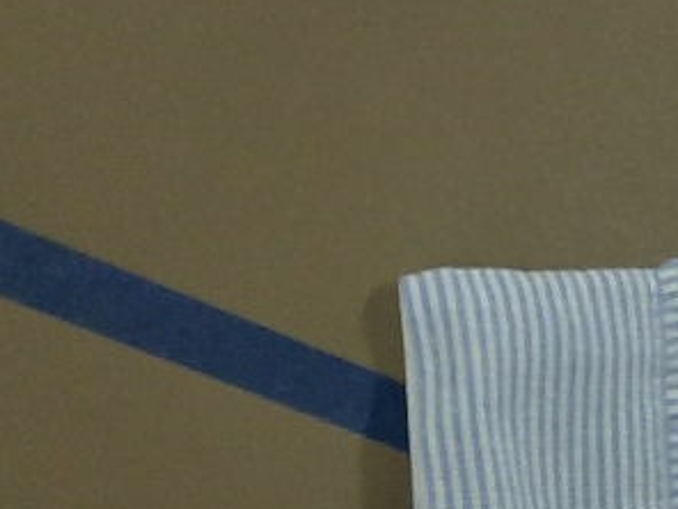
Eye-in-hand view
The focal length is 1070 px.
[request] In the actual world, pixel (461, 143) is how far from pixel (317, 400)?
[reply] Somewhere around 4.7 centimeters.
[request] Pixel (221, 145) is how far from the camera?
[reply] 16.5 centimeters, roughly.
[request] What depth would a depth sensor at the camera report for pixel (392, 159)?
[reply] Roughly 16.9 centimeters.
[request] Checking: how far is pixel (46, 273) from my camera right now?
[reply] Roughly 15.9 centimeters.
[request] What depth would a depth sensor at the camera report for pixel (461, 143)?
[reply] That's 17.2 centimeters.
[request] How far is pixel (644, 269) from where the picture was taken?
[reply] 17.4 centimeters or so.
